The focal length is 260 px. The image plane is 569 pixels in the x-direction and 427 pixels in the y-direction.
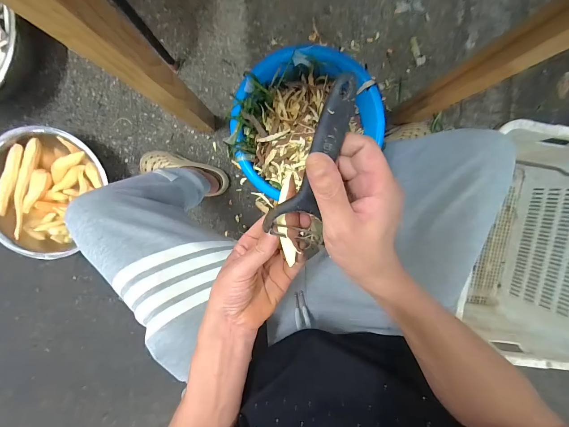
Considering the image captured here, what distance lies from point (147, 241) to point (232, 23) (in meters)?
0.814

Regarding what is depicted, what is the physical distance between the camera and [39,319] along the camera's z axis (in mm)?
952

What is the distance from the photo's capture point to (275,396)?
1.010 feet

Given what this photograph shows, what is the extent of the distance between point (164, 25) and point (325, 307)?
100.0 cm

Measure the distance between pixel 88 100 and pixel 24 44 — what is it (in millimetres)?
227

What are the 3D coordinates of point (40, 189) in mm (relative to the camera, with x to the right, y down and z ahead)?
(-764, -74, 828)

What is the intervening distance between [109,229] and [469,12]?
4.029ft

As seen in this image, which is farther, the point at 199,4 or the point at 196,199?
the point at 199,4

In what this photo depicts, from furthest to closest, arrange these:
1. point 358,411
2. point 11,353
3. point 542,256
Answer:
point 11,353
point 542,256
point 358,411

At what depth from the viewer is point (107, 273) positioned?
41.0 cm

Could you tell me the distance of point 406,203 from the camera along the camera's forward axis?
1.418 ft

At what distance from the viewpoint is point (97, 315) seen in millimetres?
971

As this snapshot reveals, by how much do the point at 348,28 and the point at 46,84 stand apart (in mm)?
1019

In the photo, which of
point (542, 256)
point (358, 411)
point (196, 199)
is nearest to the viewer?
point (358, 411)

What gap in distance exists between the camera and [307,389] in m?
0.310

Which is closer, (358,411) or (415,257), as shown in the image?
(358,411)

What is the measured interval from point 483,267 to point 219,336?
3.456 feet

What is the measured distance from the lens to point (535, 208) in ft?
2.935

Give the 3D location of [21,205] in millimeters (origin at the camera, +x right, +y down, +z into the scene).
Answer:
(-819, -26, 825)

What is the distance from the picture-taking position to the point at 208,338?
28.7 centimetres

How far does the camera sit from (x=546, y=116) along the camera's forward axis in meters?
0.892

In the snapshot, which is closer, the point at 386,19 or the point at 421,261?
the point at 421,261

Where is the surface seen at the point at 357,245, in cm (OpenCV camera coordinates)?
(5.8, 2.6, 21.1)
